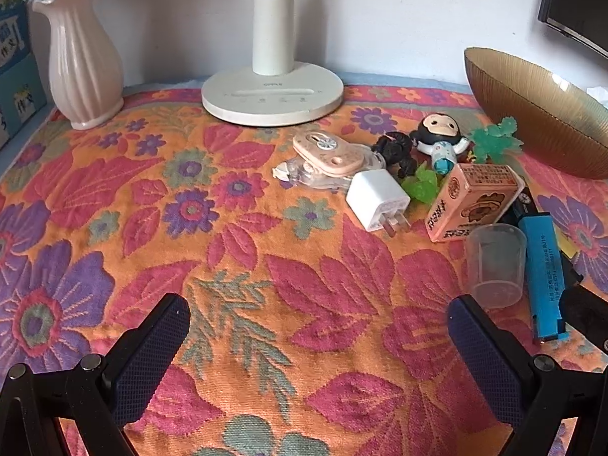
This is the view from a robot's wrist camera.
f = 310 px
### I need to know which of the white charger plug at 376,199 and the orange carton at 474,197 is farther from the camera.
The white charger plug.

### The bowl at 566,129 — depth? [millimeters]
193mm.

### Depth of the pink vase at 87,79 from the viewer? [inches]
9in.

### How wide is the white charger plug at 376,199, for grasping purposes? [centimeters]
3cm.

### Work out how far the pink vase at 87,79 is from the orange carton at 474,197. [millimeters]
362mm.

